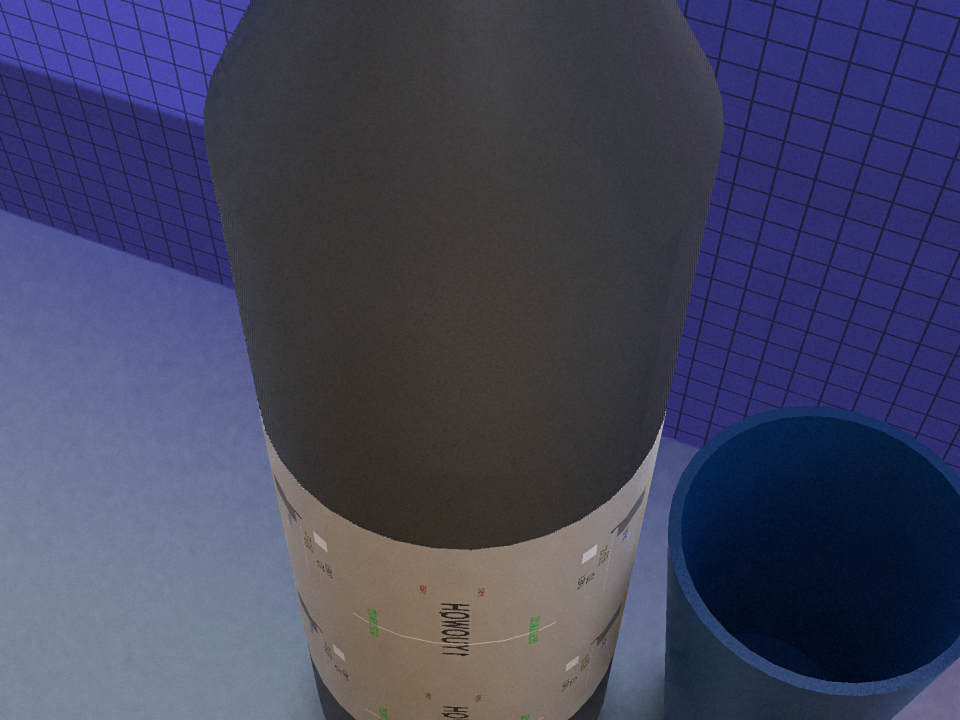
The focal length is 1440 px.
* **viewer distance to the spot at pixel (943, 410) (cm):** 63
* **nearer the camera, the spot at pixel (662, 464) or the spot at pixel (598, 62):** spot at pixel (598, 62)
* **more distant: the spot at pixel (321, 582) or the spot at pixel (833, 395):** spot at pixel (833, 395)
